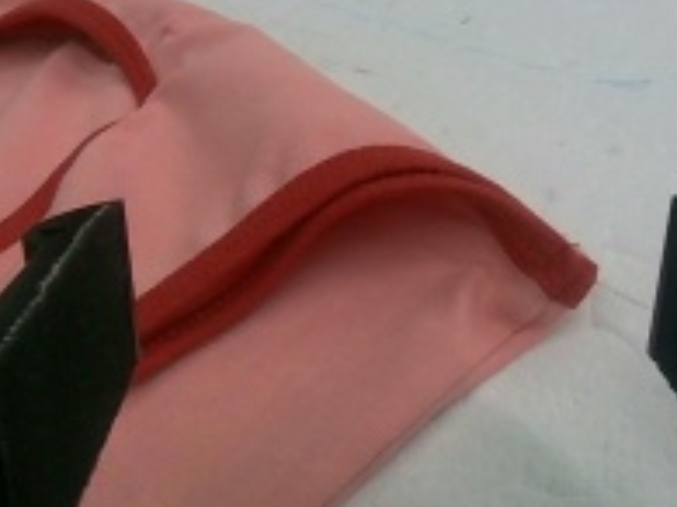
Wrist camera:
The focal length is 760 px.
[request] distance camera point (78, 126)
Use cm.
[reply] 22.4 centimetres.
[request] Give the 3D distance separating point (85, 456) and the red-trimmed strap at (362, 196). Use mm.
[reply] 82 millimetres.
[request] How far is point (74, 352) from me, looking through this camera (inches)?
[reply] 3.2 inches.
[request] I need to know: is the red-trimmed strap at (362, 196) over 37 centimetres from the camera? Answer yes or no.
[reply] No.
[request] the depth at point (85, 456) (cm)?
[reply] 8.4 centimetres.
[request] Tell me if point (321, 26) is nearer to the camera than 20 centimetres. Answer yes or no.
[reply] No.
